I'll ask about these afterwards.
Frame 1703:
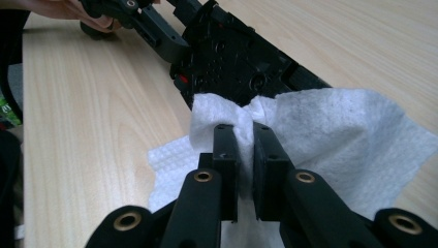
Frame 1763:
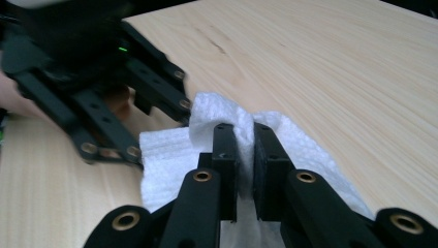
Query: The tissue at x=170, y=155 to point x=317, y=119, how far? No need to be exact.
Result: About 17cm.
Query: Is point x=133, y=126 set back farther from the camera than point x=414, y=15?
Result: No.
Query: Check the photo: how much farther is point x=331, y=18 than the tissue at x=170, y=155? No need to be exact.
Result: About 27cm.
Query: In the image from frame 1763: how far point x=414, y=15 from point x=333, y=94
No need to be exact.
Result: About 28cm.
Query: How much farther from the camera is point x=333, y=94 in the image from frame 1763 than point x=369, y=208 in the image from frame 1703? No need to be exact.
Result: 15cm.
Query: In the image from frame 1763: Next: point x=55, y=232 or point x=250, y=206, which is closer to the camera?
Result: Point x=250, y=206.
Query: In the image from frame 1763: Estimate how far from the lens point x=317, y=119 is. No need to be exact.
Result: About 22cm.
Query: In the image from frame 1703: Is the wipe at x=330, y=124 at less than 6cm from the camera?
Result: No.
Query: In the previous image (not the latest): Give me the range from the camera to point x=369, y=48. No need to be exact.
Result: About 22cm.
